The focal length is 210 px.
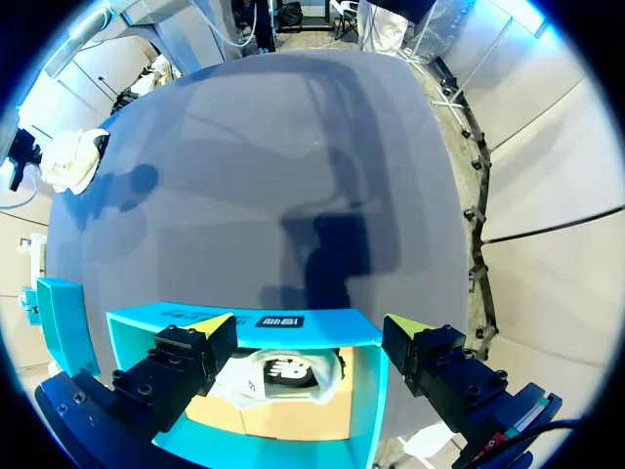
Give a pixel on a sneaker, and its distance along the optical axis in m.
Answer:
(278, 376), 0.241 m

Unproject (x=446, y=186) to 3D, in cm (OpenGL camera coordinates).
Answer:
(26.9, 10.5, -33.6)

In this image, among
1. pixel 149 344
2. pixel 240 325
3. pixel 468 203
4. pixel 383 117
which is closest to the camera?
pixel 240 325

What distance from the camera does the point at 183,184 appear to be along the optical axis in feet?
1.121

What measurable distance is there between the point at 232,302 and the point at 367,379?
0.235m

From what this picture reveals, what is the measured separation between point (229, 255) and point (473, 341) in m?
1.596

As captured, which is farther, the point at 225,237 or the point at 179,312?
the point at 225,237

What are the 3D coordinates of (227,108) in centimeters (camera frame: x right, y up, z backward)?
(-18.6, 28.8, -36.5)

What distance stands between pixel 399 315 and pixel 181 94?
29.06 inches

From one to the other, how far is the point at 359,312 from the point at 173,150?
19.28 inches

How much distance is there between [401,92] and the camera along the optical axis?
1.209 feet

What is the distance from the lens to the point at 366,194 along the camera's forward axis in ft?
1.093

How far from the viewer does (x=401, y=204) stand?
1.084ft

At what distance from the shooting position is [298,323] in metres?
0.232

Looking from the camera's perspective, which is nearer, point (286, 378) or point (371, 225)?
point (286, 378)

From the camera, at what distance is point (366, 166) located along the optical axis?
34.0 centimetres

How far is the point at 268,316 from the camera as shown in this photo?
269 millimetres

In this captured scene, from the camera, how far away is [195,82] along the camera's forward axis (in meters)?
0.386
